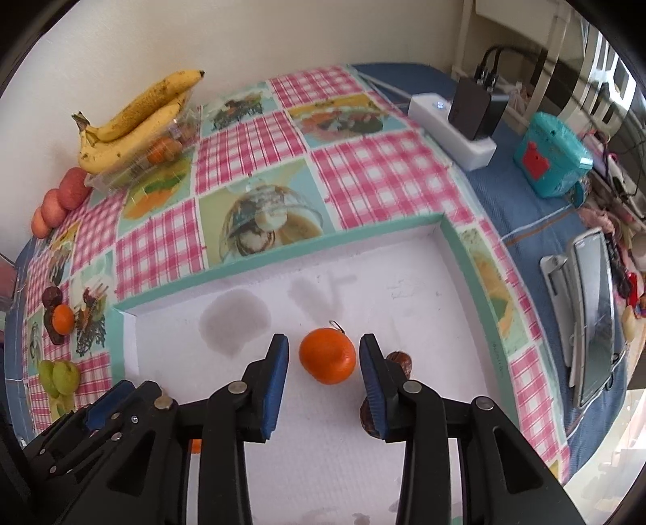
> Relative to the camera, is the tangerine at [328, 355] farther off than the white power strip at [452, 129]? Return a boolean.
false
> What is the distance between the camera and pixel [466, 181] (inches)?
about 8.0 inches
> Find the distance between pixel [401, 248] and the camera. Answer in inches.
about 7.4 inches
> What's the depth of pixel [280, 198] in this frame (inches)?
about 8.4 inches
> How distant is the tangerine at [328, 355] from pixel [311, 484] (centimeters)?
about 11.1 centimeters
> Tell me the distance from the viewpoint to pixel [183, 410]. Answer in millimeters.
about 67 millimeters
